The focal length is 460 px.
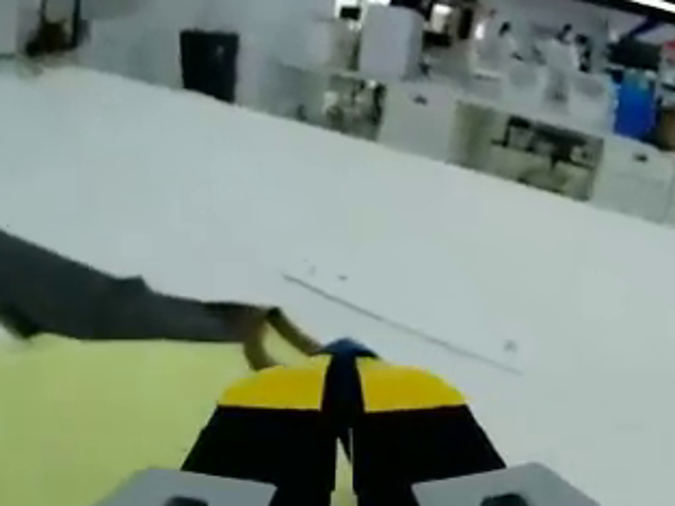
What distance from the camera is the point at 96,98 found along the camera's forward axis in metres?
1.163

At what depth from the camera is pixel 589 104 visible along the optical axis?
1970 millimetres

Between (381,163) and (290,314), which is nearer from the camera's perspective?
(290,314)

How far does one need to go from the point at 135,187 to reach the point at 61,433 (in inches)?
18.54

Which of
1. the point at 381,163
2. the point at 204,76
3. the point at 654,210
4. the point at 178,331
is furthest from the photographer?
the point at 204,76

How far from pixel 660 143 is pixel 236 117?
1.963 metres

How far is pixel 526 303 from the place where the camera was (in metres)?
0.512

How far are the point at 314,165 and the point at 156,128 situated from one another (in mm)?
389

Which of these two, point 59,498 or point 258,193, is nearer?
point 59,498

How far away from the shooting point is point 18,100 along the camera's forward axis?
40.77 inches

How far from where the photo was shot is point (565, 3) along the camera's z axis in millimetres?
5485

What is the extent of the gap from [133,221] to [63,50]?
7346 millimetres

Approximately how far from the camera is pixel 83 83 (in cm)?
133.0

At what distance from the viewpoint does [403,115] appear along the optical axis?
7.667 ft

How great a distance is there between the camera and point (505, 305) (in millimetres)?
505

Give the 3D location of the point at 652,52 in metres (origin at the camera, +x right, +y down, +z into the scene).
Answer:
(4.271, -2.450, 4.655)

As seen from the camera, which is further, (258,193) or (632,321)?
(258,193)

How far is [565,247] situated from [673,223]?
1688mm

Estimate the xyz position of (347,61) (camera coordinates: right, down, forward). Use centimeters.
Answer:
(5.8, -115.7, 261.1)

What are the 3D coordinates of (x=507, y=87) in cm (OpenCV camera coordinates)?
(86.4, -80.8, 209.1)

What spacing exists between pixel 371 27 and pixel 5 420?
2514mm

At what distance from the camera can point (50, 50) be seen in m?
5.715

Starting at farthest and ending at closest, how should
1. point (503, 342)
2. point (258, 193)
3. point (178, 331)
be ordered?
1. point (258, 193)
2. point (503, 342)
3. point (178, 331)
